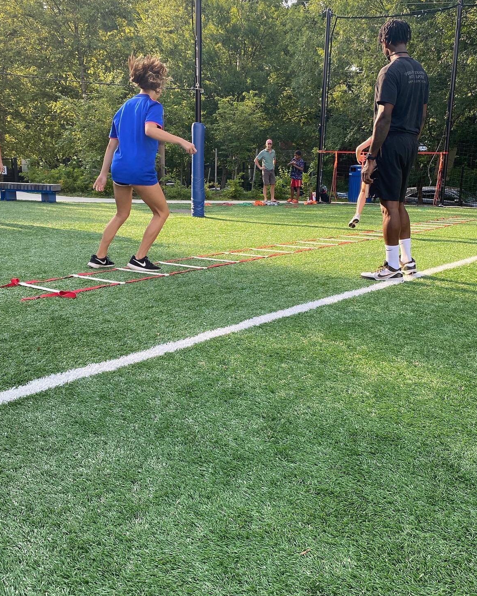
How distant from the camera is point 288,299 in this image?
168 inches

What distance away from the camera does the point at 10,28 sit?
28580 millimetres

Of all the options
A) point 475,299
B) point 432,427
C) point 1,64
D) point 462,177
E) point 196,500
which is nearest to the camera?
point 196,500

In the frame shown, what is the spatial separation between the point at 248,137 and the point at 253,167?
20.8ft

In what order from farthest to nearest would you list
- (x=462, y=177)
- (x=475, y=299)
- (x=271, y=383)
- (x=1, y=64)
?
(x=1, y=64) > (x=462, y=177) > (x=475, y=299) > (x=271, y=383)

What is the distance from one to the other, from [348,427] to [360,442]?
11cm

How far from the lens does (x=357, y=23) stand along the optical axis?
27.4 meters

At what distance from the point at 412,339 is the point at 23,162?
1177 inches

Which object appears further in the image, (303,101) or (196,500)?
(303,101)

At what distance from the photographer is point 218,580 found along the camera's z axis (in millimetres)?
1325

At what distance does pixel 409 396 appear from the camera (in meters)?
2.45

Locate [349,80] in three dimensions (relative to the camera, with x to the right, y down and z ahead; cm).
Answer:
(635, -1246, 2969)

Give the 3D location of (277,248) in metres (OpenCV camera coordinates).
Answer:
(0.53, -0.68, 7.14)

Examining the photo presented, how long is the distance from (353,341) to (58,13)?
33.7 m

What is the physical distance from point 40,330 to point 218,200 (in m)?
15.7

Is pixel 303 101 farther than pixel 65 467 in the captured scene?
Yes

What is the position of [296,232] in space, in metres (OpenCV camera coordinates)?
(1.03, -1.16, 9.24)

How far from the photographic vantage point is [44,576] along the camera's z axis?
1322 mm

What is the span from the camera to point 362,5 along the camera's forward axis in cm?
2796

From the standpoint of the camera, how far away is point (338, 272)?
215 inches

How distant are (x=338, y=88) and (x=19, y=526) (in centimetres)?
3212

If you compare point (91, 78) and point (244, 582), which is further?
point (91, 78)

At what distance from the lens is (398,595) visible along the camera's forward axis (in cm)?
129
